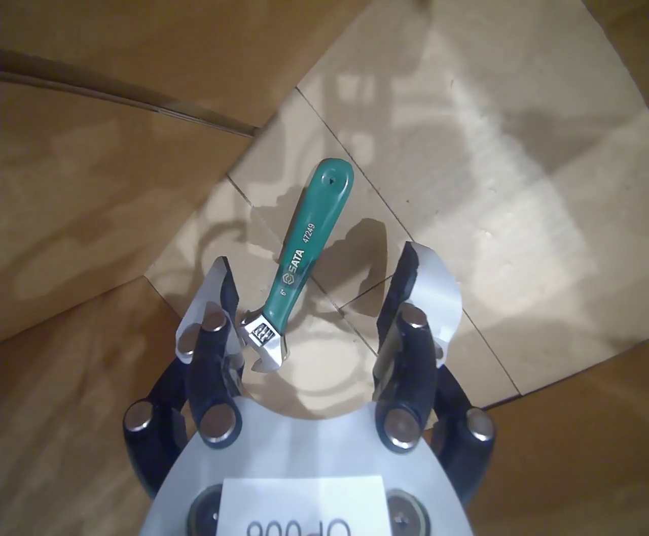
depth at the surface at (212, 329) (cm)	11.0
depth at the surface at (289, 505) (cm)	6.3
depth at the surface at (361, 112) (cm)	28.6
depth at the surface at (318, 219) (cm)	30.5
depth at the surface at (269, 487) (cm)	6.6
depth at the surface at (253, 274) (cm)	38.6
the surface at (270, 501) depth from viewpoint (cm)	6.4
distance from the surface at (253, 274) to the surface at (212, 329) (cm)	28.1
